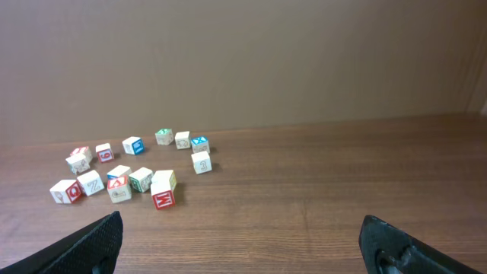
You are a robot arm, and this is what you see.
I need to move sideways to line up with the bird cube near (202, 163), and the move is 7.5 centimetres to the left.
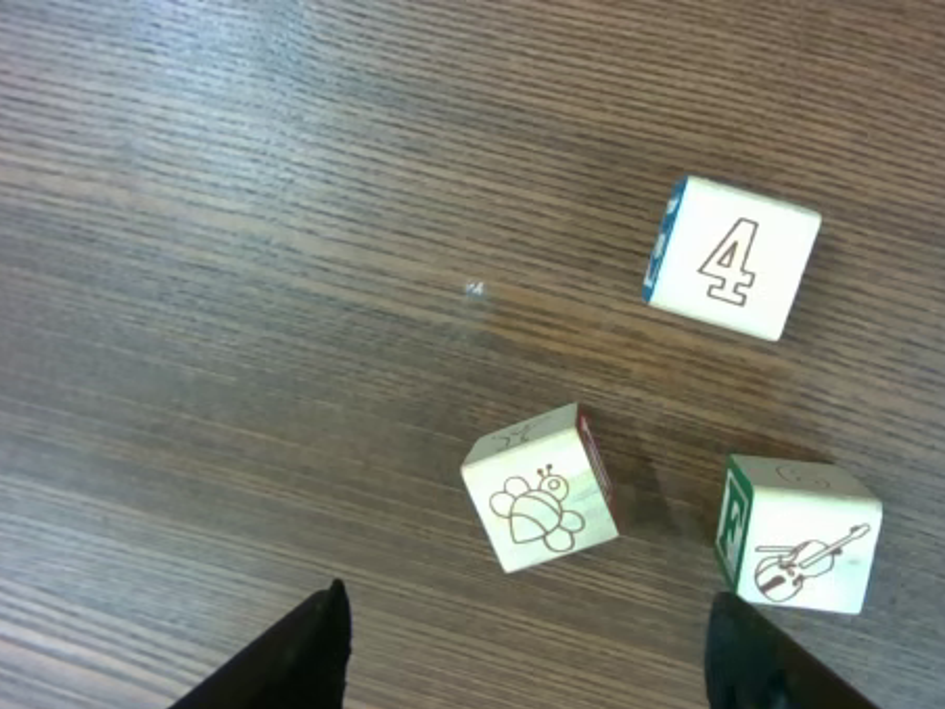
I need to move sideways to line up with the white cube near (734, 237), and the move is 4.5 centimetres to the right.
